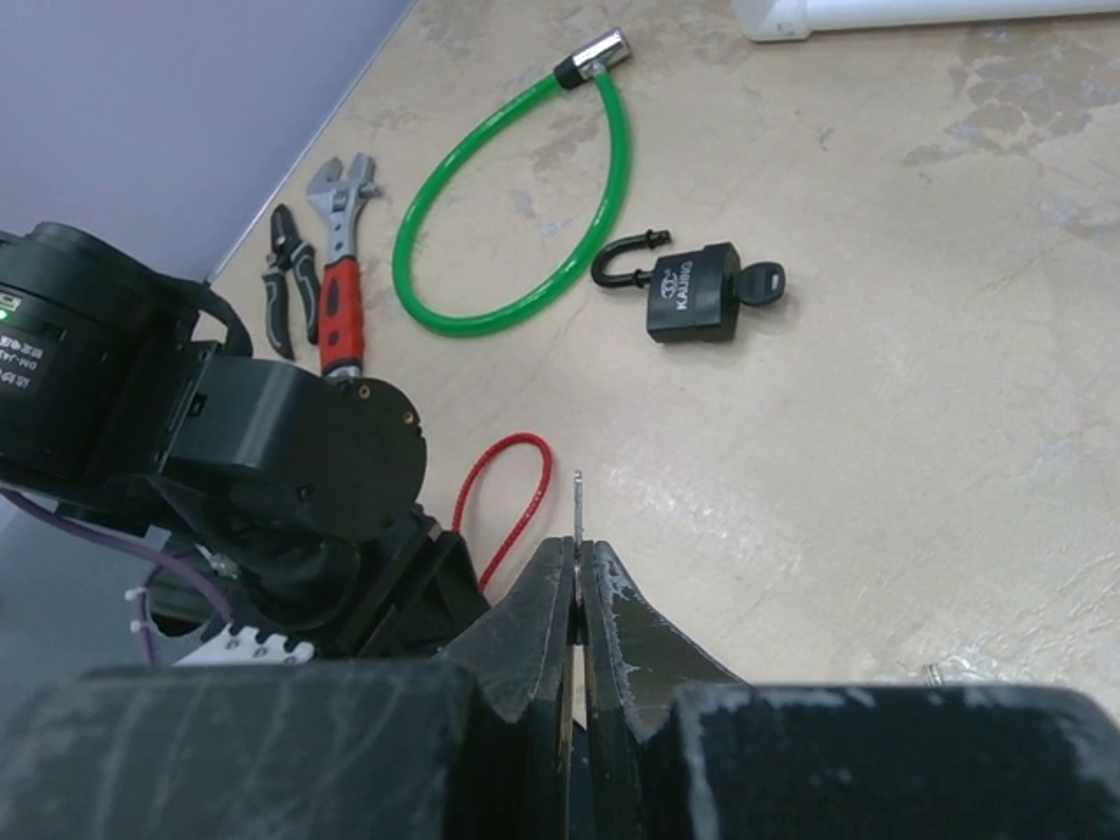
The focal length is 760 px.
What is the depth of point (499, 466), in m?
0.482
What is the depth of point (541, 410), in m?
0.484
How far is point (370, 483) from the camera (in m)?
0.258
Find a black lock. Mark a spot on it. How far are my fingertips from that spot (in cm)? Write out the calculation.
Where the fingertips would meet: at (580, 565), depth ≈ 14.8 cm
Black lock: at (697, 280), depth ≈ 43.4 cm
Ahead = object depth - fingertip depth = 43.4 - 14.8 = 28.6 cm
Right of the fingertips ≈ 6.3 cm
Down from the fingertips ≈ -11.1 cm
Total distance = sqrt(ahead^2 + right^2 + down^2) = sqrt(28.6^2 + 6.3^2 + (-11.1)^2) = 31.3 cm
